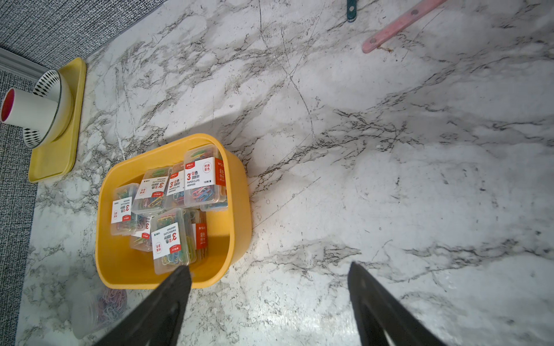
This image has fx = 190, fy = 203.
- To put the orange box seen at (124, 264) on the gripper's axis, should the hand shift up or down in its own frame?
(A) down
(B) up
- (A)
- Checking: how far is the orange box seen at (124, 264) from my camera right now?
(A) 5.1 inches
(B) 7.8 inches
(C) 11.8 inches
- (C)
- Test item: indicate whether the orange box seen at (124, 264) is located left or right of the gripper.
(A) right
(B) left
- (B)
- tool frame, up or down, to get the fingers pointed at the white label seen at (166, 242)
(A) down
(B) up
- (A)
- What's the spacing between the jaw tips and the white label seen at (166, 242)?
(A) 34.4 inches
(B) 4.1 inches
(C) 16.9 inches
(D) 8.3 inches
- (D)
